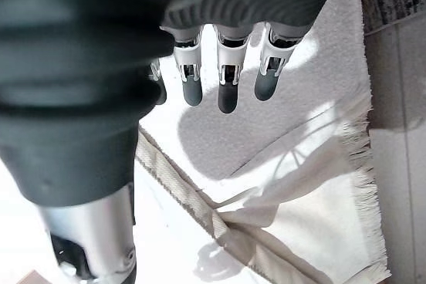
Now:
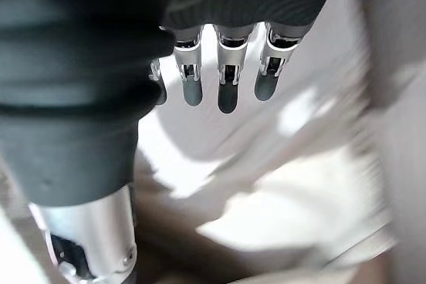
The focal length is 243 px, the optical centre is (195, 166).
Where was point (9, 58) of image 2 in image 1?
on the gripper
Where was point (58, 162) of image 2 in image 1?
on the gripper
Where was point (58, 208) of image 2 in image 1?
on the gripper
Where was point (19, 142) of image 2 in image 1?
on the gripper
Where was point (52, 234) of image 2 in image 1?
on the gripper
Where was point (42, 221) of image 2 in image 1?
on the gripper
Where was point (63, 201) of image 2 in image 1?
on the gripper
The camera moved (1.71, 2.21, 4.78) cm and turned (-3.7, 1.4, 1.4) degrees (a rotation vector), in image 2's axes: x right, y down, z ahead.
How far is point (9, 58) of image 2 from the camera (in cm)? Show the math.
In image 1: it moves with the camera, so can't triangulate
Depth ≈ 4.5 cm
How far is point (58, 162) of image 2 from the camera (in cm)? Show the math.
In image 1: it moves with the camera, so can't triangulate
Depth ≈ 5.7 cm
